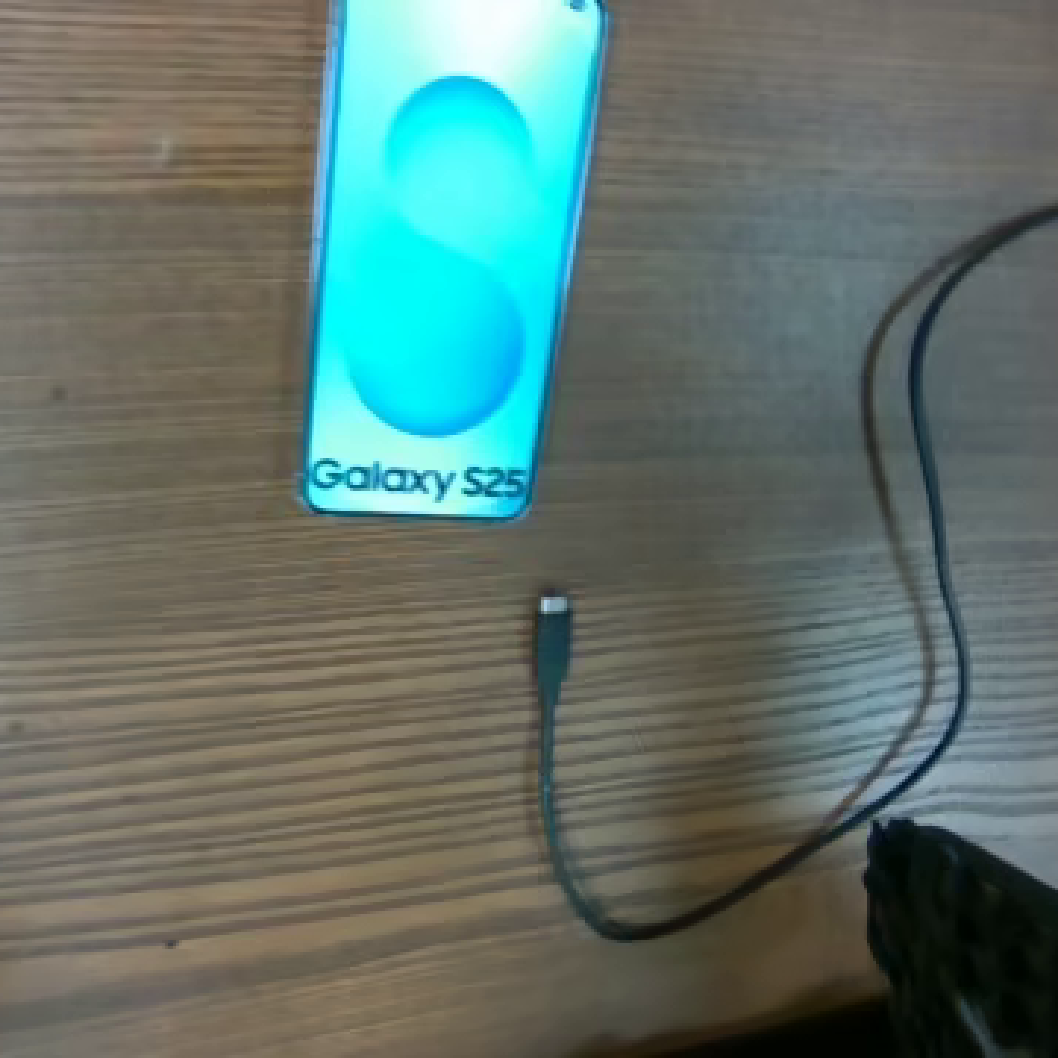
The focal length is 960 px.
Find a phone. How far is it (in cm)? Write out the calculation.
Location: (459, 74)
Endpoints: (315, 244), (573, 266)
Size in the image = √((573 − 315)² + (266 − 244)²) = 259 px
Physical size ≈ 7.1 cm
Distance = focal length × physical size ÷ size in the image = 960 × 7.1 ÷ 259 = 26.3 cm
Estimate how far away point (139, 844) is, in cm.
30.6
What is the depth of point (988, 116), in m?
0.291
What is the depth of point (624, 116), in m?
0.264
